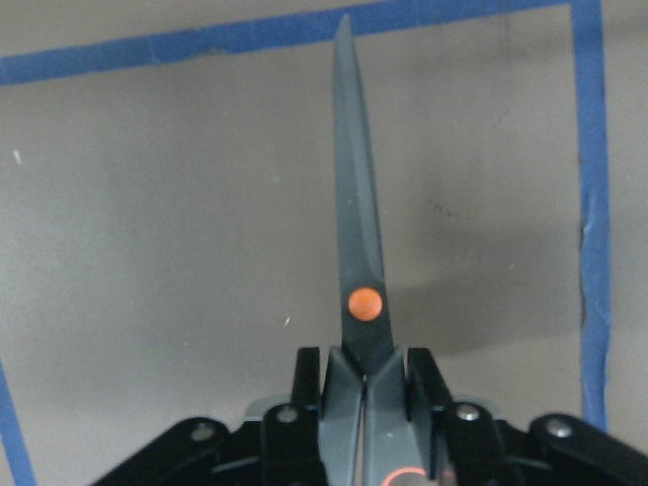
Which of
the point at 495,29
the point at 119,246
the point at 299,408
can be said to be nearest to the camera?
the point at 299,408

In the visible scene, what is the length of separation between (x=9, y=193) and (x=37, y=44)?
0.056 m

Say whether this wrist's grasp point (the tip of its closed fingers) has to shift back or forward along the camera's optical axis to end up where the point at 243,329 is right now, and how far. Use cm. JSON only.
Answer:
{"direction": "forward", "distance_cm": 2.2}

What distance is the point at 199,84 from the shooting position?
0.166 meters

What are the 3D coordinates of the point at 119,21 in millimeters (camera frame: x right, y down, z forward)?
(-73, -77, 163)

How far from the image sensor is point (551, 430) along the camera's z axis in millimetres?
106

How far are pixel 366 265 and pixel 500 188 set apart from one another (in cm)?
6.3

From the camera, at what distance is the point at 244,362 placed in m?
0.185

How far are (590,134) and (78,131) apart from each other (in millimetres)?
183

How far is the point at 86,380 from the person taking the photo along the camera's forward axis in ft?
0.619

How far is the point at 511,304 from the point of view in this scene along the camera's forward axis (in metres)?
0.175

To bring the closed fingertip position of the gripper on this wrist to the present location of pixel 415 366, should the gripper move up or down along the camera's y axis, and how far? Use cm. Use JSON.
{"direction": "up", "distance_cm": 2.0}

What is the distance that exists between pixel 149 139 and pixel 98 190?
0.091 ft

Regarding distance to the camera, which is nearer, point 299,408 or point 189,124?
point 299,408

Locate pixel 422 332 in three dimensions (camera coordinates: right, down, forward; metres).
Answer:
(0.036, 0.035, 0.179)

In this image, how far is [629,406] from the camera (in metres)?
0.180

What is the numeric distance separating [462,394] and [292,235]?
0.297 ft

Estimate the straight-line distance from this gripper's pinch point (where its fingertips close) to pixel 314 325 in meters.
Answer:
0.037

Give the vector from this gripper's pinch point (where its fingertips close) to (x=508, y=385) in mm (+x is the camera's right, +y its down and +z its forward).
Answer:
(58, -3, 21)

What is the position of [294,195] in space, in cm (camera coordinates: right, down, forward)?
(-1.3, -1.7, 17.2)

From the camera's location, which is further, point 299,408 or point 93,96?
point 93,96

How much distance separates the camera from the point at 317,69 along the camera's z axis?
6.42 inches

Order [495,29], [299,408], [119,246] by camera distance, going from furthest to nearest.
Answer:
[119,246], [495,29], [299,408]

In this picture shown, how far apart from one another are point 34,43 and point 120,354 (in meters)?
0.120

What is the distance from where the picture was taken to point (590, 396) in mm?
180

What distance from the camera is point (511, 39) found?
15.9 centimetres
